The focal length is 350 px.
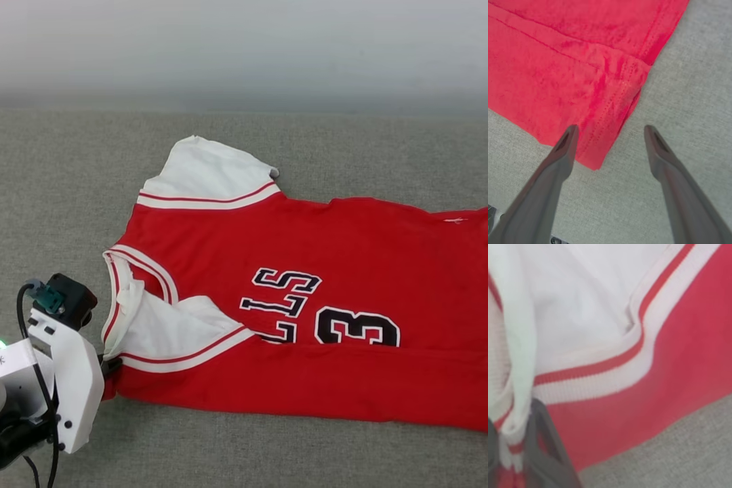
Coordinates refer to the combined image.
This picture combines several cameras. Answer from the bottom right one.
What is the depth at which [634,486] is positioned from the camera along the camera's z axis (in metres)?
0.150

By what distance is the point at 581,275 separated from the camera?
12.2cm

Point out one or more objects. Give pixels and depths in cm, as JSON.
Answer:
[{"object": "garment", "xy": [709, 284], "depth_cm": 15.6}]

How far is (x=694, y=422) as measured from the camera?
0.528 ft

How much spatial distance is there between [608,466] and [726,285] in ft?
0.295

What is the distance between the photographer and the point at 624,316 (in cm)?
13.5

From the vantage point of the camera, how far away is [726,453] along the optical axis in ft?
0.542

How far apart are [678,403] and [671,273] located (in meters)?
0.053

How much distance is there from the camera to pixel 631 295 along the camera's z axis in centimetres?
14.1

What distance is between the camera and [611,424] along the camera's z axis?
0.447 feet

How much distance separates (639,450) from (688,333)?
2.05 inches

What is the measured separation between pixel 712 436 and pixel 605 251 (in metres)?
0.092

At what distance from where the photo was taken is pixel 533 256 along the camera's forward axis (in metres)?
0.110

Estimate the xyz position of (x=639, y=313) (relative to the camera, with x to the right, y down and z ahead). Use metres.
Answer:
(0.011, -0.020, 0.140)

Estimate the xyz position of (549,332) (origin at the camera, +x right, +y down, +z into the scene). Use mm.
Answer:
(-20, -11, 112)
